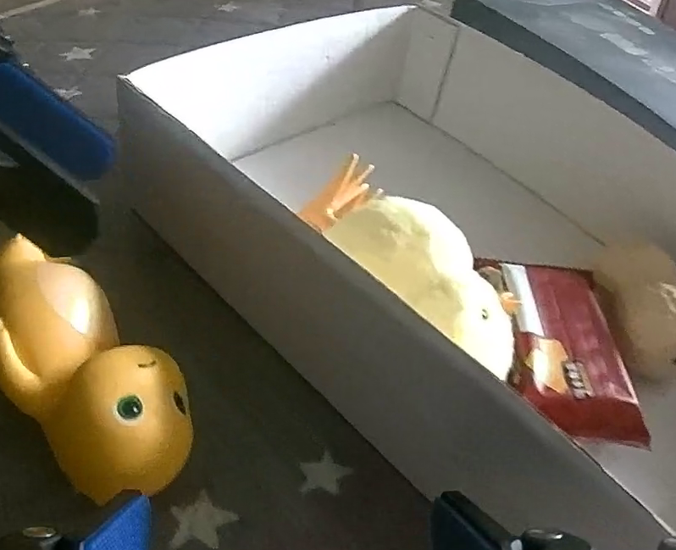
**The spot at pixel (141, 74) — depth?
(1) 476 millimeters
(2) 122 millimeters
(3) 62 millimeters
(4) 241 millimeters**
4

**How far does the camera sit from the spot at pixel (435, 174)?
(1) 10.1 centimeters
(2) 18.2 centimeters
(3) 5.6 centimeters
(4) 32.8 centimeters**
4

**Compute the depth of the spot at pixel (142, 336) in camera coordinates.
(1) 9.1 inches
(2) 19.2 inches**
1

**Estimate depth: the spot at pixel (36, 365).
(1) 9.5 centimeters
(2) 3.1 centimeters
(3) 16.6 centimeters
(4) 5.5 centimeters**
3

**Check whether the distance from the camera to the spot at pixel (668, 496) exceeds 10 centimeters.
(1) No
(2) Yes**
2

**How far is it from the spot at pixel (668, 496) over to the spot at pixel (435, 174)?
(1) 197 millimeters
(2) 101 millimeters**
1

